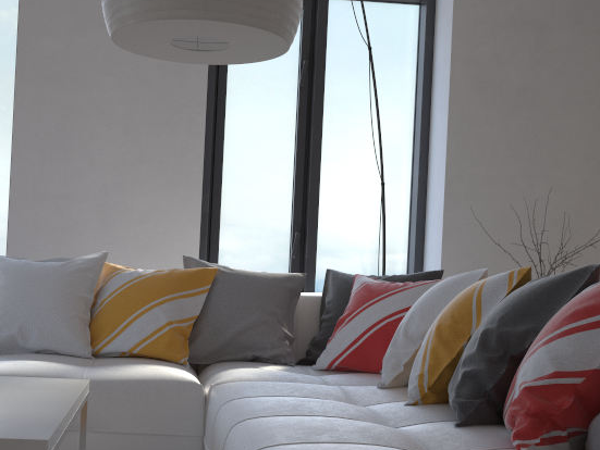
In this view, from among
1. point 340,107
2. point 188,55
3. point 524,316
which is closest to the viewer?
point 524,316

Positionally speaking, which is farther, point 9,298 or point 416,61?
point 416,61

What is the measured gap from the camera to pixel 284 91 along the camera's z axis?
566 cm

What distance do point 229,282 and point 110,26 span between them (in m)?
1.46

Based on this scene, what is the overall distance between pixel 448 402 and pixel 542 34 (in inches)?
126

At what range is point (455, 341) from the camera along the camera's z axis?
2741 mm

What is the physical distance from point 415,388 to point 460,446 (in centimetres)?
61

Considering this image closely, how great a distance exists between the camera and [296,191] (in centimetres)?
558

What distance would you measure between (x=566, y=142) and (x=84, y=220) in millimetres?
2631

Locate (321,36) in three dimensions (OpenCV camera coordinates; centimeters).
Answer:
(12, -107, 558)

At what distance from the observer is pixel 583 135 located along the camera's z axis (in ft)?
17.8

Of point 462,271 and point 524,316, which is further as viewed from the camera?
point 462,271

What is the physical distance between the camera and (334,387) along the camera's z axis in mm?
3081

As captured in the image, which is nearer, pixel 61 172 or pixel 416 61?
pixel 61 172

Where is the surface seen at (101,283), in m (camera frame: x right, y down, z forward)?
(-0.83, 0.24, 4.01)

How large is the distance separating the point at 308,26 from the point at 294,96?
1.32ft

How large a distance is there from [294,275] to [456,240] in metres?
1.41

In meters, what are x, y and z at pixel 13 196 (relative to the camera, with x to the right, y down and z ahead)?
(-1.49, -0.15, 4.94)

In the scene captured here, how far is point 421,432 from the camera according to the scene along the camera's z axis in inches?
88.9

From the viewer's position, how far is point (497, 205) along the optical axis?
532 centimetres

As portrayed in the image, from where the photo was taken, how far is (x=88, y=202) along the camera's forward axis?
500 cm

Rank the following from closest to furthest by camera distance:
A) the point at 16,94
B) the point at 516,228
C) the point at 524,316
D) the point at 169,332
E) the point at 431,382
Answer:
1. the point at 524,316
2. the point at 431,382
3. the point at 169,332
4. the point at 16,94
5. the point at 516,228

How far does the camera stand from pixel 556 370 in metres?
1.99
